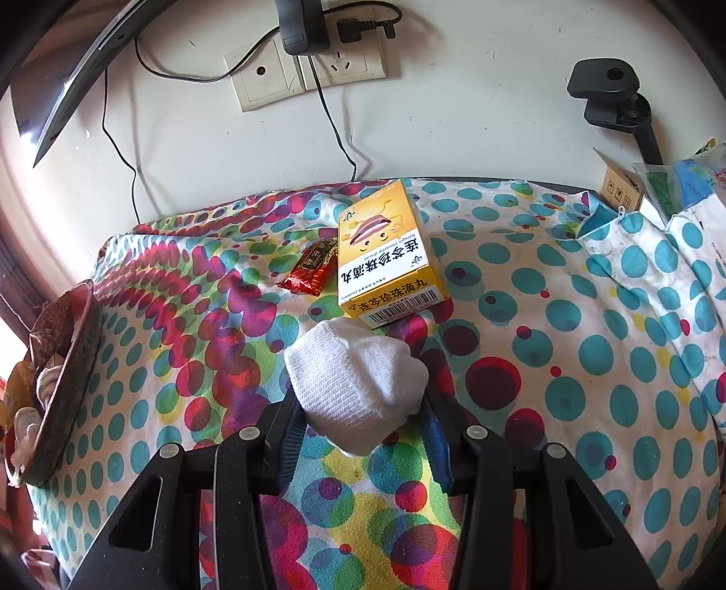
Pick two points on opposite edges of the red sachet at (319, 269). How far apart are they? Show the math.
Actual size ≈ 2.6 cm
Opposite edges: (301, 255), (331, 278)
Size in pixels = √((331 − 301)² + (278 − 255)²) = 38 px
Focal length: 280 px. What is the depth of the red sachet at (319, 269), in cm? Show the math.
Distance from the camera = focal length × actual size ÷ size in pixels = 280 × 2.6 ÷ 38 = 19.2 cm
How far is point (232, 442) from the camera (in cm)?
6.9
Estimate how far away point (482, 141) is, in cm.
23.8
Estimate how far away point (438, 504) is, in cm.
8.5
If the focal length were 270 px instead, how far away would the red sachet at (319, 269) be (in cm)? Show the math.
Distance from the camera = focal length × actual size ÷ size in pixels = 270 × 2.6 ÷ 38 = 18.5 cm
